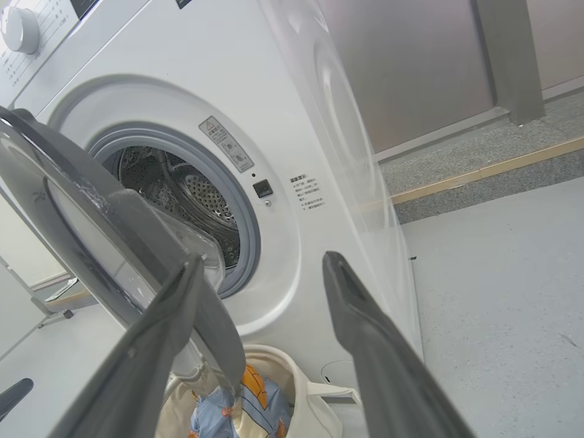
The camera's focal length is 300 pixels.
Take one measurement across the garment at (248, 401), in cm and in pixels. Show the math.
Physical size ≈ 15.3 cm
Endpoints: (197, 401), (288, 401)
Size in pixels = 288 - 197 = 91 px
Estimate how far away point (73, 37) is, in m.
0.376
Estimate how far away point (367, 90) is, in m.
1.179
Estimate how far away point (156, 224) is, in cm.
25.0
